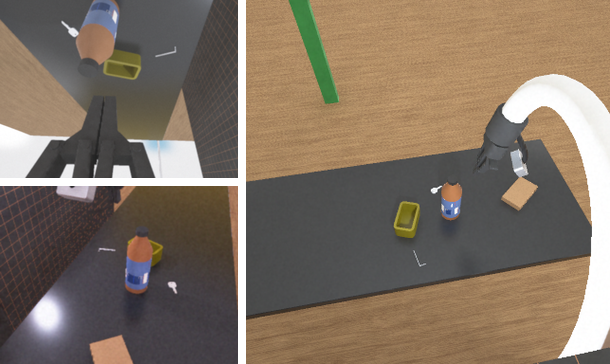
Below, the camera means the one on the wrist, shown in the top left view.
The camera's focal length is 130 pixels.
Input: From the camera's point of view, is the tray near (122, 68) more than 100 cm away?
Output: no
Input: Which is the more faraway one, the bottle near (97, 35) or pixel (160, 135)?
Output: pixel (160, 135)
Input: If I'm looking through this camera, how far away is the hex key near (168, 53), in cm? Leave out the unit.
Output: 37.4
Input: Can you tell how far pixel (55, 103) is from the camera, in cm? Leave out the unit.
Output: 255.4
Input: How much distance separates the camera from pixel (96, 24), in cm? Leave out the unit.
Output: 20.6
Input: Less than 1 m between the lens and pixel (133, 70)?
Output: yes
